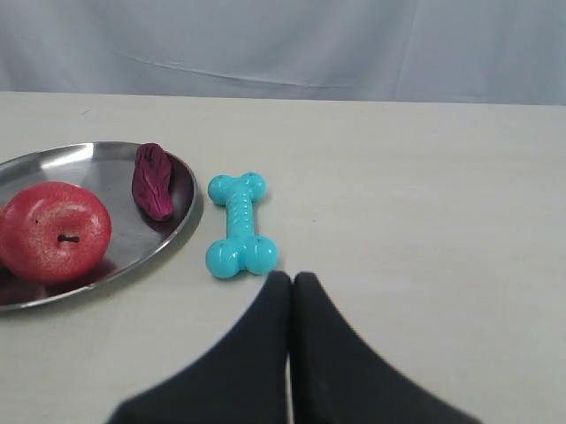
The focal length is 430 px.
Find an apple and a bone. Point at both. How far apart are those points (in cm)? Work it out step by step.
Apple: pixel (56, 224), depth ~ 33.4 cm
Bone: pixel (244, 251), depth ~ 35.3 cm
Gap across the image ~ 14.3 cm
Depth gap = 35.3 - 33.4 = 1.9 cm
Total distance = sqrt(gap across the image**2 + depth gap**2) = sqrt(14.3**2 + 1.9**2) = 14.4 cm
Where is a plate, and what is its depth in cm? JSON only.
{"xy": [101, 167], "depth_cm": 50.6}
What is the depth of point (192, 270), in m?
0.38
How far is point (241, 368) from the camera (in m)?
0.07
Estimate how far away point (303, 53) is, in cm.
92.0
